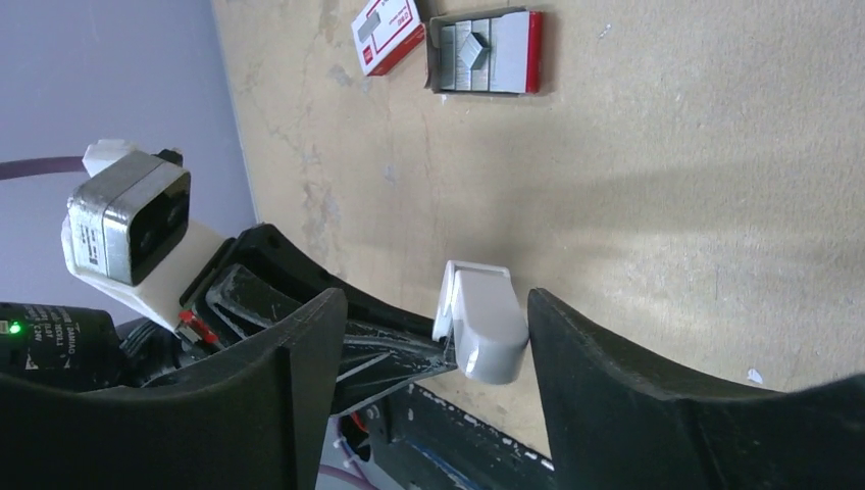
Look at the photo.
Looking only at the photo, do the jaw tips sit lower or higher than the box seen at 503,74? lower
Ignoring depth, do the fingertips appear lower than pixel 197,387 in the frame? no
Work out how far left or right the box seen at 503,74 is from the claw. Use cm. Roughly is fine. right by 3
